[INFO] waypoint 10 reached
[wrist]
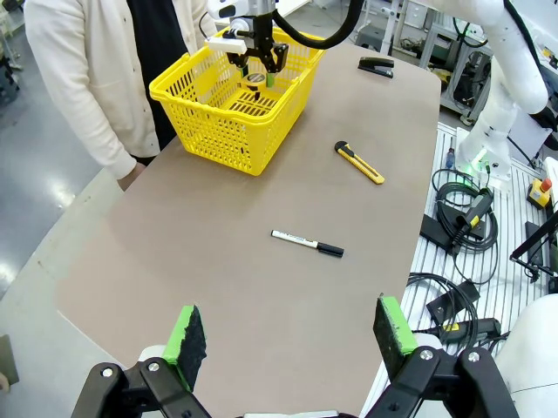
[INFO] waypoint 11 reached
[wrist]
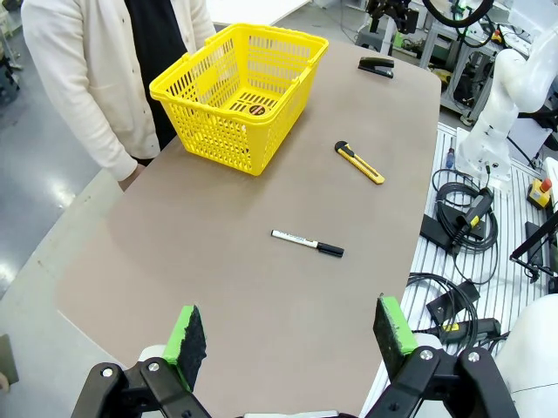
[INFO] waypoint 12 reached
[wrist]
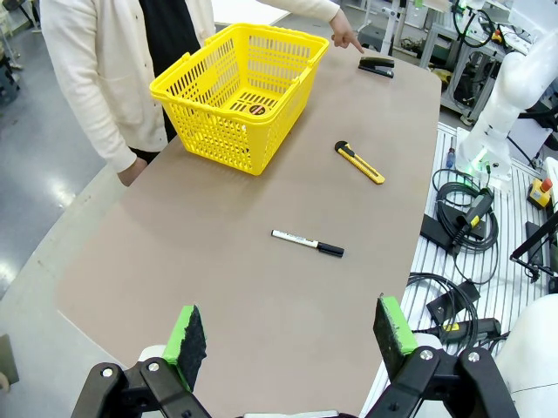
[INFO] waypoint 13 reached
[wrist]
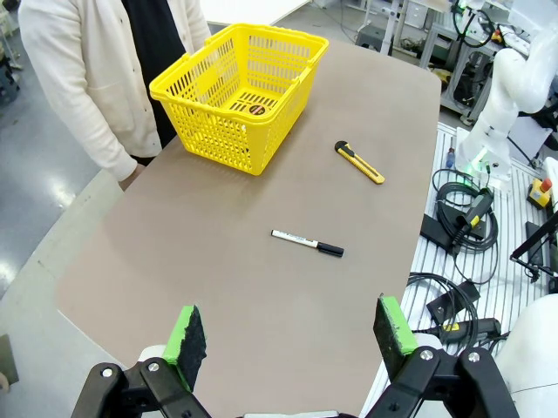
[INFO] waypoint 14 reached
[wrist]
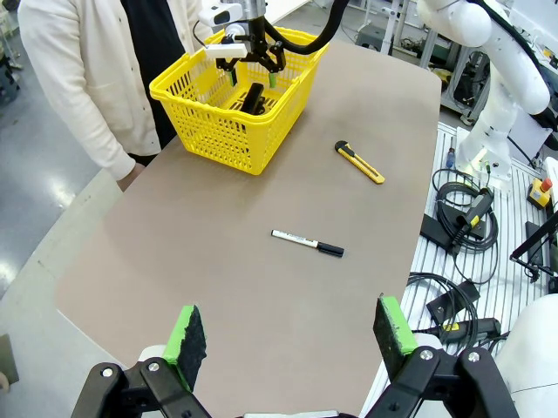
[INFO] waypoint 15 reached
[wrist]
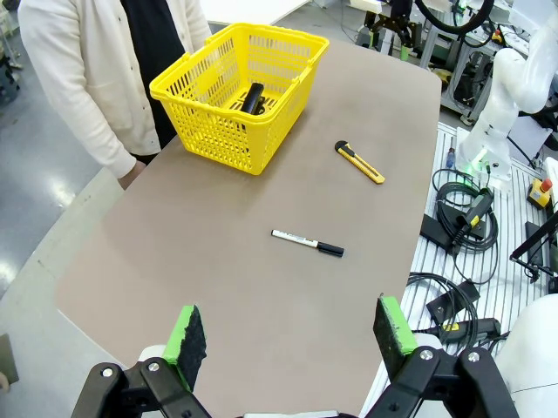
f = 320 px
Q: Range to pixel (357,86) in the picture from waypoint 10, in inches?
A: It's about 34.3 inches away.
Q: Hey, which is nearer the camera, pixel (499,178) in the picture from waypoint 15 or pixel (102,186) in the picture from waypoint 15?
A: Pixel (499,178) in the picture from waypoint 15 is in front.
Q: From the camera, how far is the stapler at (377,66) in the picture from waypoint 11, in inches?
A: The stapler at (377,66) in the picture from waypoint 11 sits about 36.4 inches away.
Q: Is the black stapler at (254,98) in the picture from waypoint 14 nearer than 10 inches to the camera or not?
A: Nope
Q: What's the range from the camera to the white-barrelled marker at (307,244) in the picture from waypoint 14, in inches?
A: I'd estimate 22.5 inches.
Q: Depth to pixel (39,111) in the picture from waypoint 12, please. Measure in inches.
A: It's 87.2 inches away.
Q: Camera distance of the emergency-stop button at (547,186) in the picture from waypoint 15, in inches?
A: Roughly 30.4 inches.
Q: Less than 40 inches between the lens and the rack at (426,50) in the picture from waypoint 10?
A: Nope
